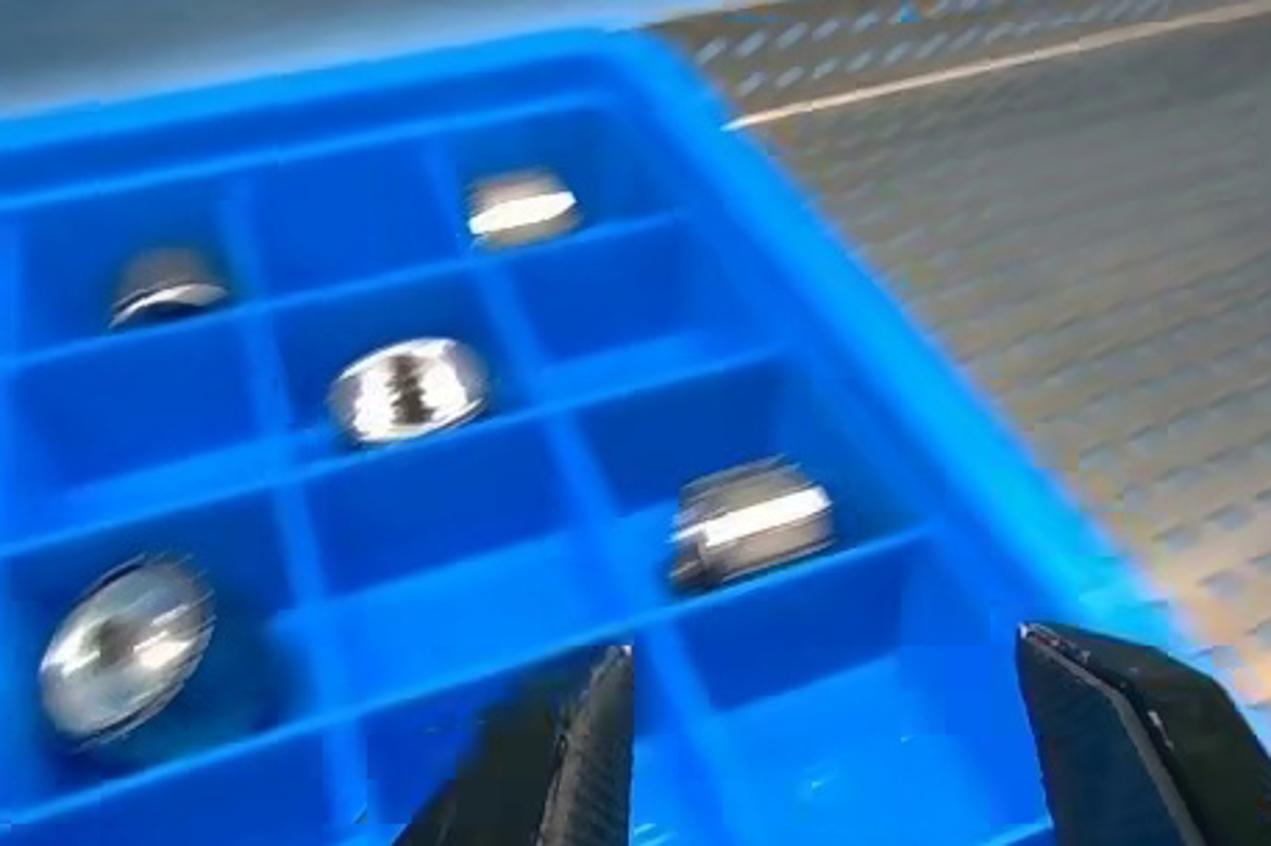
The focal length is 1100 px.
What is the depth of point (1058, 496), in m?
0.171
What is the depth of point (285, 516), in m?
0.194
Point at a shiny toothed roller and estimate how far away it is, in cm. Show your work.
Pixel: (752, 519)
Opposite edges: (673, 544), (826, 493)
Apparent size = √((826 − 673)² + (544 − 493)²) = 161 px
True size ≈ 3.1 cm
Distance from the camera = focal length × true size / apparent size = 1100 × 3.1 / 161 = 21.2 cm
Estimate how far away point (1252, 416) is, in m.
0.286
